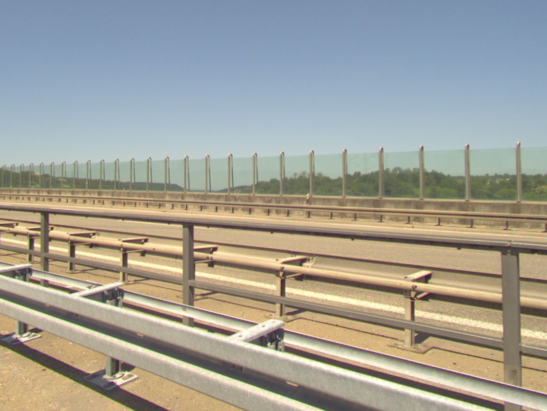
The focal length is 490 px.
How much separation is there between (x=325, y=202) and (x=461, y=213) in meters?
7.16

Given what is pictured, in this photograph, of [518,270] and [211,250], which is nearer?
[518,270]

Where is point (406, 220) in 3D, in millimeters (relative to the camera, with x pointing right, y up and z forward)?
(6246, -666, 24202)

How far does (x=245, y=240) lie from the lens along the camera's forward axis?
14.9 meters

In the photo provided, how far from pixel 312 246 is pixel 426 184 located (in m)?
11.9

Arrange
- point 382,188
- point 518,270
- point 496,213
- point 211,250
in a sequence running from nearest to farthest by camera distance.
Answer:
point 518,270, point 211,250, point 496,213, point 382,188

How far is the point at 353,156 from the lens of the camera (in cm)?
2582

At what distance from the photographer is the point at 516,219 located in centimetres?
2051

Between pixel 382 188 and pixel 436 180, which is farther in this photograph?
pixel 382 188

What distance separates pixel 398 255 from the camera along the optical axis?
39.2 feet

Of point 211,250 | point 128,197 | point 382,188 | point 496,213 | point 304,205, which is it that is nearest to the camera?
point 211,250

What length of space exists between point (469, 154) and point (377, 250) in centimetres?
1202

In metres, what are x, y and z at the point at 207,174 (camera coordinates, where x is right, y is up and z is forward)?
(-4.34, 1.94, 31.49)

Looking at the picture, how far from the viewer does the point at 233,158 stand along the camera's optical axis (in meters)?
30.6

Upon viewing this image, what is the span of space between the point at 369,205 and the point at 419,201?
2466 millimetres

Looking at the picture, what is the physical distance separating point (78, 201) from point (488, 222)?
98.0 feet

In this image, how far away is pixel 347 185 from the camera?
26.0m

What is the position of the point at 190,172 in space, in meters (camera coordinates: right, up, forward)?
(-5.72, 2.21, 32.93)

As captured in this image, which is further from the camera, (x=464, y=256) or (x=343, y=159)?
(x=343, y=159)

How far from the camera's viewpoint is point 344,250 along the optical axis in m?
12.6

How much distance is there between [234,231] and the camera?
18.2 metres

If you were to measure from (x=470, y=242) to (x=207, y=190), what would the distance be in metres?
18.8

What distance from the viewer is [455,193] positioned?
23.0 m
